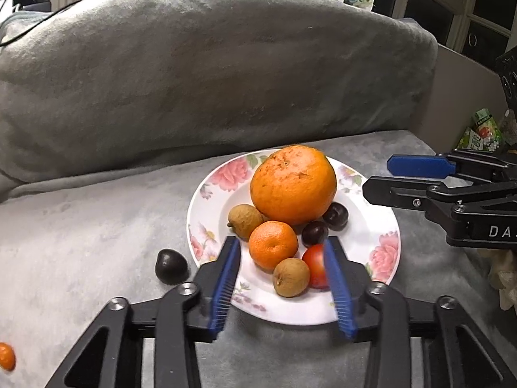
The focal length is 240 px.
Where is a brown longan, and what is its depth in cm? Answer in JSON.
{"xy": [291, 277], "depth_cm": 15.0}
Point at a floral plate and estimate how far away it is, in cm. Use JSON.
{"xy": [382, 233], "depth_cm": 19.8}
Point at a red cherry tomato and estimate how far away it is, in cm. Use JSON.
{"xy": [315, 267], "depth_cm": 16.4}
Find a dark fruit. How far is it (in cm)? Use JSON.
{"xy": [171, 266], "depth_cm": 15.9}
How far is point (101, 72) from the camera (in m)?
0.16
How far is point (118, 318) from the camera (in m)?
0.06
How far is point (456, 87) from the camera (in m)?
0.43
